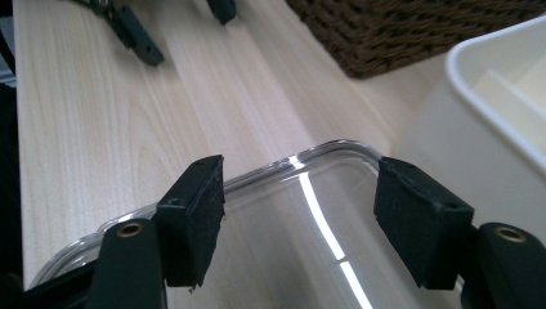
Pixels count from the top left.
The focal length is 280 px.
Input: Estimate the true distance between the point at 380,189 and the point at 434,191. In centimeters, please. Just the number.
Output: 2.1
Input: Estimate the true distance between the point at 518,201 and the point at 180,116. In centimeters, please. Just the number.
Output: 19.0
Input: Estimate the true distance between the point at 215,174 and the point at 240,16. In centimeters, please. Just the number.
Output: 21.5
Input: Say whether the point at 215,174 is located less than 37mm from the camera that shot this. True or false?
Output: False.
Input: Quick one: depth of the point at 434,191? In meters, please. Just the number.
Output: 0.073
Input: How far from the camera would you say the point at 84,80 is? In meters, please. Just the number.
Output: 0.206
